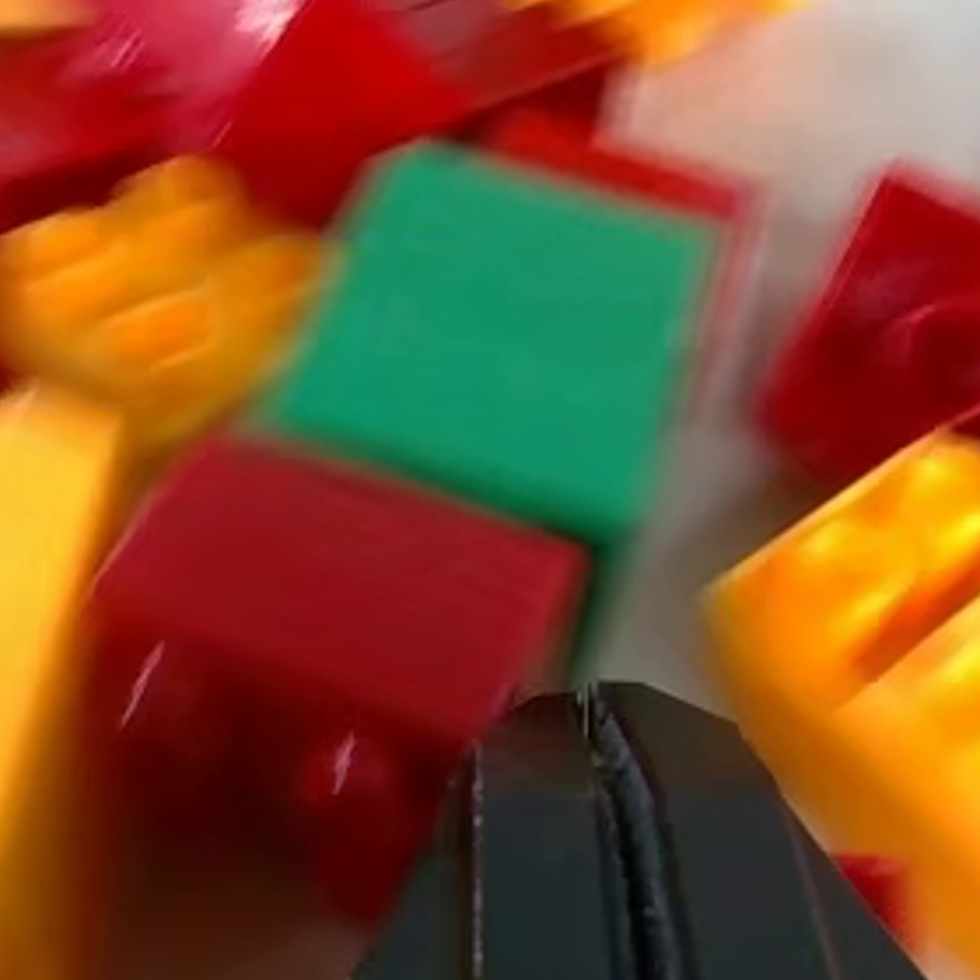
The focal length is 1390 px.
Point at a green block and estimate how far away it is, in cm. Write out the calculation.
Pixel: (509, 313)
Edges: (341, 263), (672, 408)
Span in the image = √((672 - 341)² + (408 - 263)²) = 361 px
Real span ≈ 3.1 cm
Distance from the camera = focal length × real span / span in the image = 1390 × 3.1 / 361 = 11.9 cm
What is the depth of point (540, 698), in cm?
9.9
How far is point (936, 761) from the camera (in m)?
0.11
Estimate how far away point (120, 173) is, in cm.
13.6
